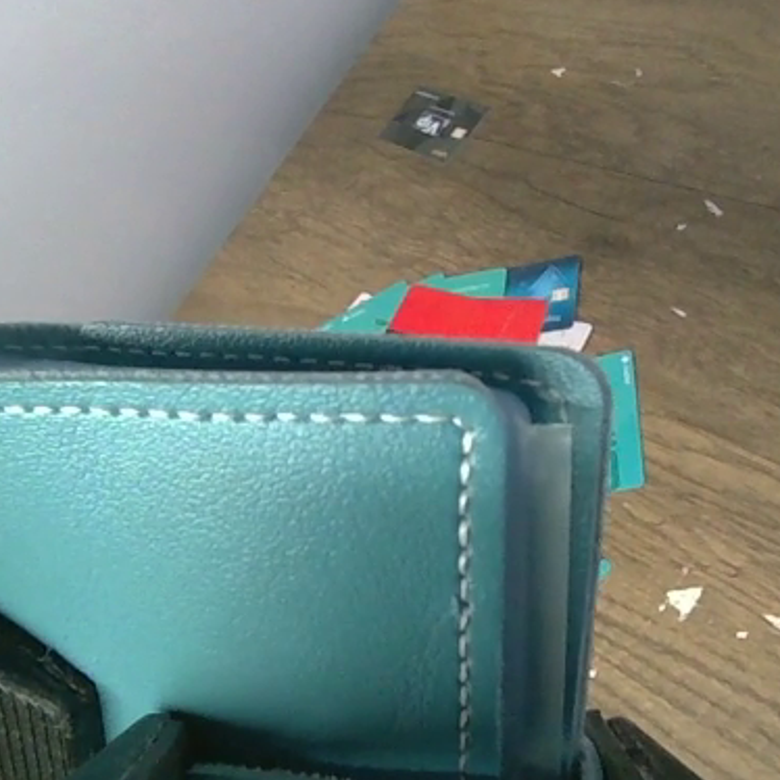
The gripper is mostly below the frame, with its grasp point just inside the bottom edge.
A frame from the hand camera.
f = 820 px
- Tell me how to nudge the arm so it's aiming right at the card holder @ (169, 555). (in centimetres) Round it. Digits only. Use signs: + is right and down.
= (-2, -3)
